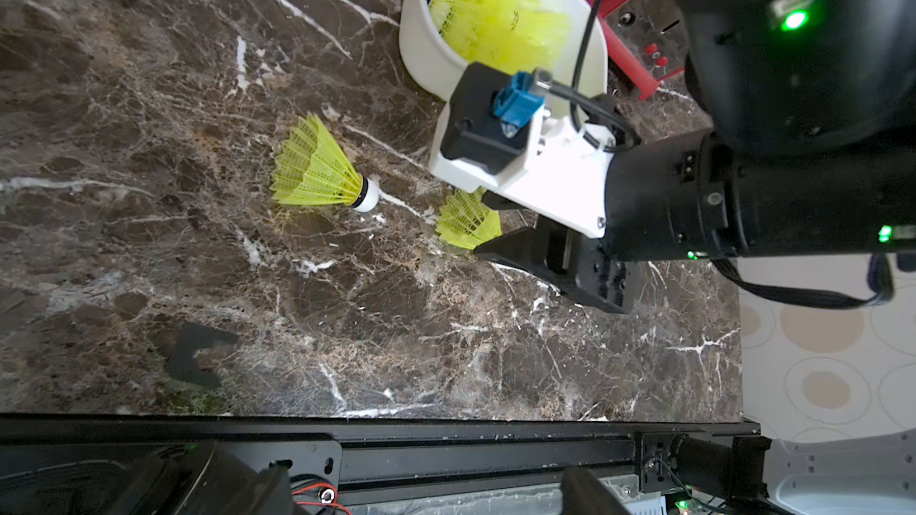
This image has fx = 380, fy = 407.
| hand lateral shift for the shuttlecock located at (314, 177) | 7.4 centimetres left |
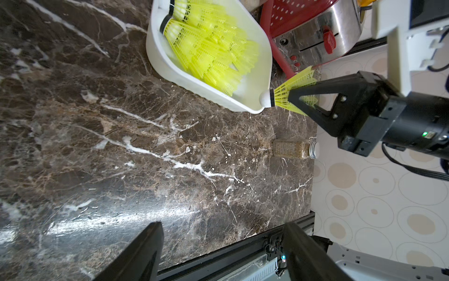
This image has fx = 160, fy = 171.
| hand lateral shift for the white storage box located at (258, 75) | 8.3 centimetres right |
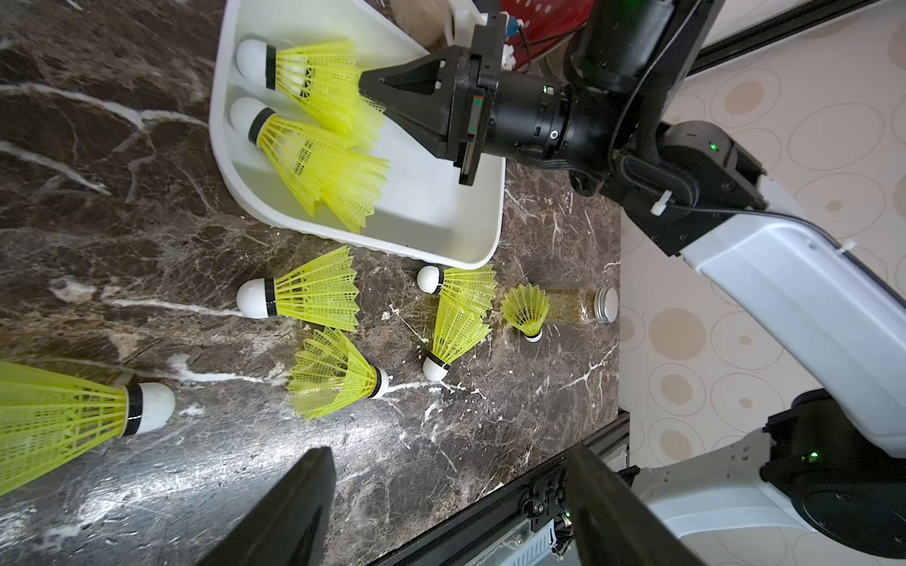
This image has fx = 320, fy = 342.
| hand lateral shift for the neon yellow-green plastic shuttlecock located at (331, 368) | 10.0 centimetres left |
